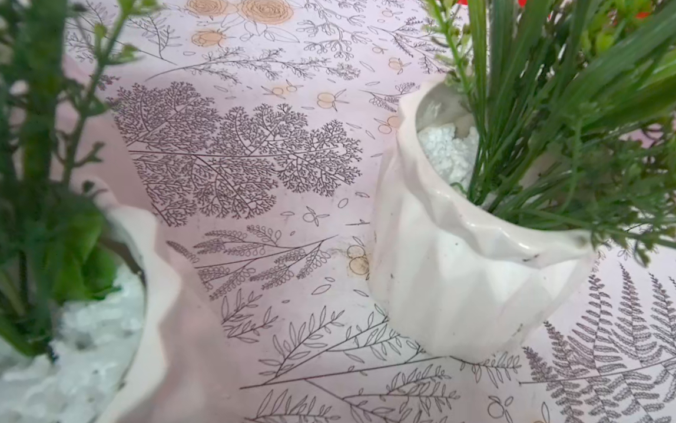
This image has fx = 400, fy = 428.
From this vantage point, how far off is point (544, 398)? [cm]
Approx. 15.8cm.
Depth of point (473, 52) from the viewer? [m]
Approx. 0.125m.
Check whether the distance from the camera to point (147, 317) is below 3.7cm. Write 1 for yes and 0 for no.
0
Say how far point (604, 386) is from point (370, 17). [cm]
Approx. 30.2cm.
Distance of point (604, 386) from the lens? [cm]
Approx. 16.0cm.
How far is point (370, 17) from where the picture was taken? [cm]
Approx. 34.0cm.
